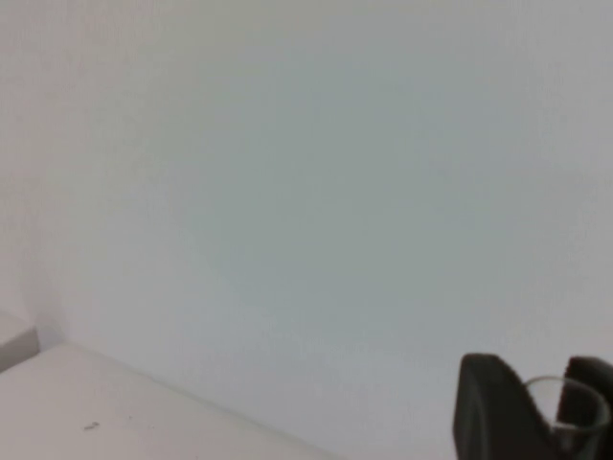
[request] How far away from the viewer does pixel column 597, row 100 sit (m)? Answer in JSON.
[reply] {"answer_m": 0.300}
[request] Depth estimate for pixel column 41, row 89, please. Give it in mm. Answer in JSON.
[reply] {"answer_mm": 538}
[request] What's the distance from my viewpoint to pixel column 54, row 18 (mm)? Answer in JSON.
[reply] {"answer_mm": 497}
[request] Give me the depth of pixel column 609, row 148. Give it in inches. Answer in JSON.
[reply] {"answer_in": 12.0}
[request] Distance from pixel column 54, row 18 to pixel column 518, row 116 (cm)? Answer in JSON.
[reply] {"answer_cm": 39.2}
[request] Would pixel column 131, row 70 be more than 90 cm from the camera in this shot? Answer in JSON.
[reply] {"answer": false}
